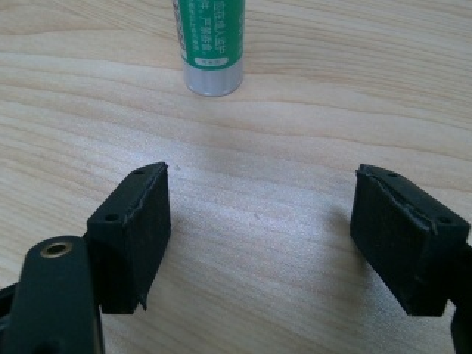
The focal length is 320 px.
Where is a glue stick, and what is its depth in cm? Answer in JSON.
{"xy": [211, 18], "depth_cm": 10.3}
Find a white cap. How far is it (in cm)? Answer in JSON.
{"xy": [211, 83], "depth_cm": 12.6}
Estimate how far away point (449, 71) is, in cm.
14.2
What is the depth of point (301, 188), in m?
0.11
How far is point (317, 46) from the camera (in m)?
0.15
